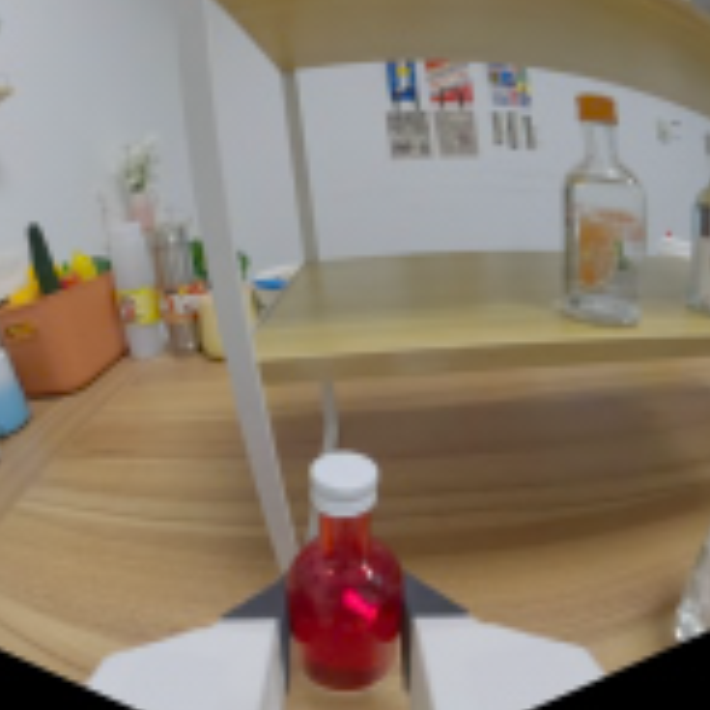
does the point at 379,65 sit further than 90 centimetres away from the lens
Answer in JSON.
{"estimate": true}

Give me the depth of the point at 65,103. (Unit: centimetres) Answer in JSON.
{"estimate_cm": 83.1}

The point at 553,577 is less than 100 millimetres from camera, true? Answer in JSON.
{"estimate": false}

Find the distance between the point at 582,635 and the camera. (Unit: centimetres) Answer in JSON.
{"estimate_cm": 16.7}

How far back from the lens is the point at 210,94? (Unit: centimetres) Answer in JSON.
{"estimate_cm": 11.1}

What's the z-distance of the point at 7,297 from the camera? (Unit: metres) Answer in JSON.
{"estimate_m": 0.521}

